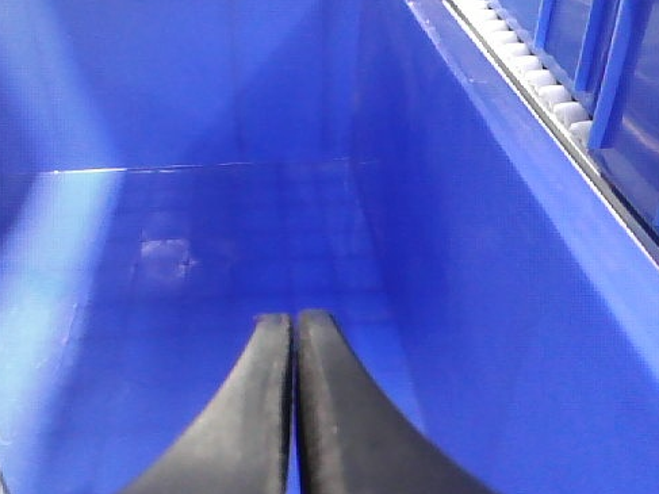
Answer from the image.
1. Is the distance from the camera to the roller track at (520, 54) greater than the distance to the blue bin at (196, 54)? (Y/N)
Y.
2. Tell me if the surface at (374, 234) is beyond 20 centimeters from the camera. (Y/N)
Y.
